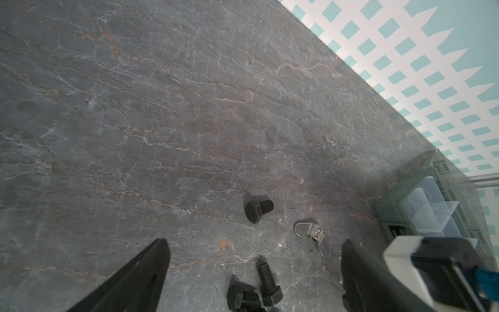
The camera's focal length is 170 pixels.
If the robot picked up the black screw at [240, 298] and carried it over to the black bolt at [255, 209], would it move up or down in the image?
up

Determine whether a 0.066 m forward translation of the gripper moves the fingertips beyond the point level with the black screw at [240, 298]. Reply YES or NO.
YES

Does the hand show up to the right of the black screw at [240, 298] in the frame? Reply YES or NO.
YES

